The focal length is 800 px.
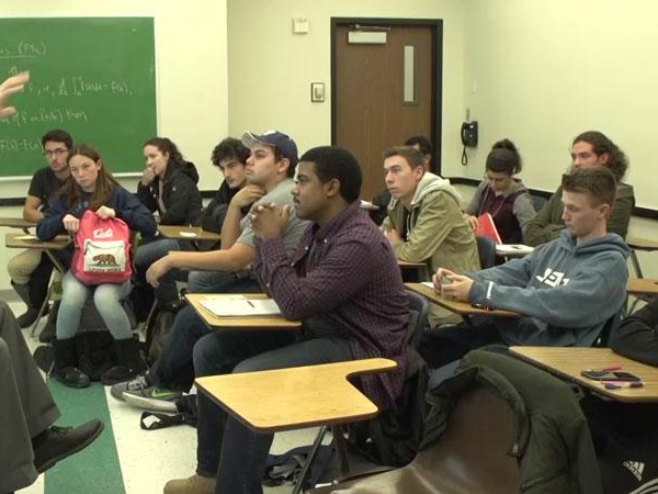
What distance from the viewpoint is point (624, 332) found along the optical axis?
2405mm

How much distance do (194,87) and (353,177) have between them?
146 inches

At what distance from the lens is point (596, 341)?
2775mm

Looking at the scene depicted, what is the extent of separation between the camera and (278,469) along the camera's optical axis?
289 cm

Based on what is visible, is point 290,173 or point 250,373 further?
point 290,173

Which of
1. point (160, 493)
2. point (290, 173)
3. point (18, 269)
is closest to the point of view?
point (160, 493)

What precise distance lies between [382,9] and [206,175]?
2.20 meters

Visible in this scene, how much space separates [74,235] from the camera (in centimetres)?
411

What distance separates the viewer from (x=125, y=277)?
403 cm

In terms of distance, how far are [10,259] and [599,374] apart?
447 centimetres

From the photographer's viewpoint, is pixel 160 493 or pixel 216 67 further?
pixel 216 67

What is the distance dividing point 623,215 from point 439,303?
1.78 m

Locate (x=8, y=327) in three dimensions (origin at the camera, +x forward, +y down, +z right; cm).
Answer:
(243, 25, -100)

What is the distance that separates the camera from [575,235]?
2847 mm

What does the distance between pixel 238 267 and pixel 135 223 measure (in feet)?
4.17

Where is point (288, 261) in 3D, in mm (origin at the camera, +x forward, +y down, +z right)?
(2603, 48, -131)

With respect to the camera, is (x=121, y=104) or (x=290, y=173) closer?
(x=290, y=173)

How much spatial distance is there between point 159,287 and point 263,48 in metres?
2.98

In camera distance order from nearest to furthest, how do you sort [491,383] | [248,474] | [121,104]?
[491,383], [248,474], [121,104]

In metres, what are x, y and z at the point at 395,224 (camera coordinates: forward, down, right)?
(4.18, -0.12, 0.34)

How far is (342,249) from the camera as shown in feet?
7.96

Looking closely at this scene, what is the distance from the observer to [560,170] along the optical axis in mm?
5851

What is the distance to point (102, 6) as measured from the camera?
578cm
